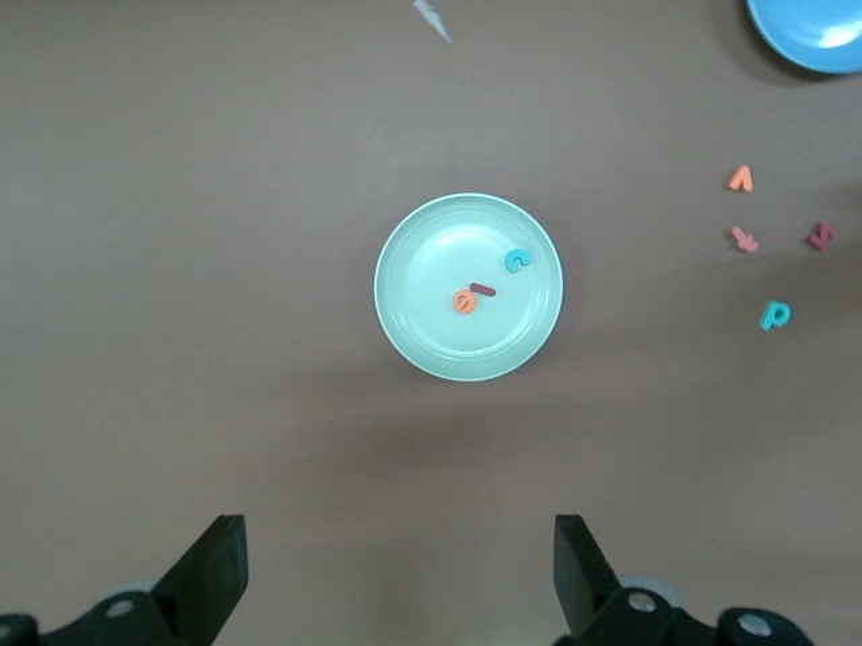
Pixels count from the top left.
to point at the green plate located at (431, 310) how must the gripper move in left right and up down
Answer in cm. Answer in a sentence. Move the gripper 0.6 centimeters right and 4.7 centimeters up.
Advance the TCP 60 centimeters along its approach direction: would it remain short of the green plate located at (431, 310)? No.
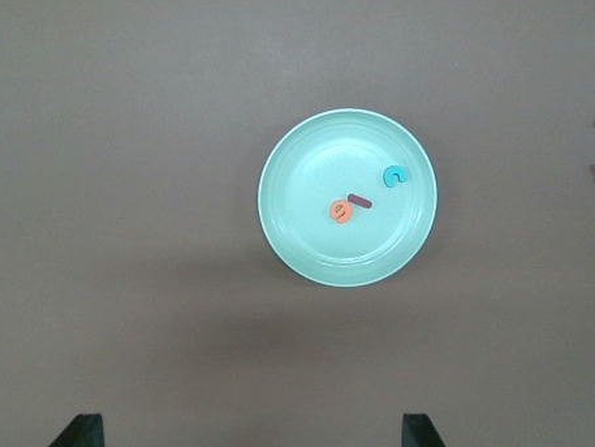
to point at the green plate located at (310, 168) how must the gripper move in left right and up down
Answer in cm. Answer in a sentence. Move the gripper 3.7 centimeters right and 10.0 centimeters up.
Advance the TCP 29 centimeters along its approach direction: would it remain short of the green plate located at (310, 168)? Yes.
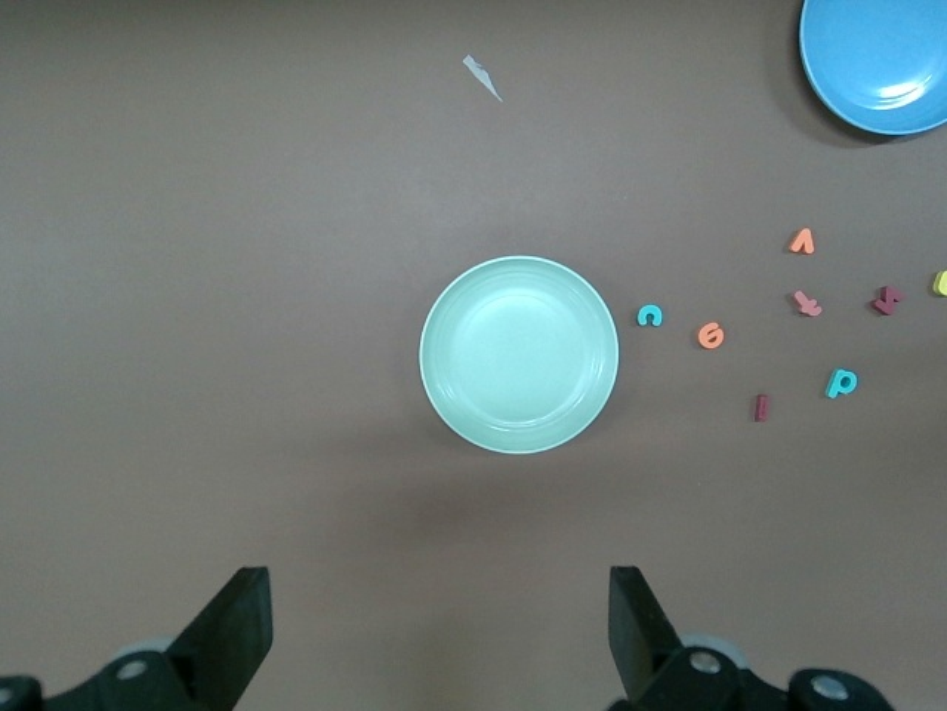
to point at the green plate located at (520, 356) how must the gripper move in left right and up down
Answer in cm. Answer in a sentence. Move the gripper 5.3 centimeters right and 3.1 centimeters up.
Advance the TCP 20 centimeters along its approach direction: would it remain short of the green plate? Yes.
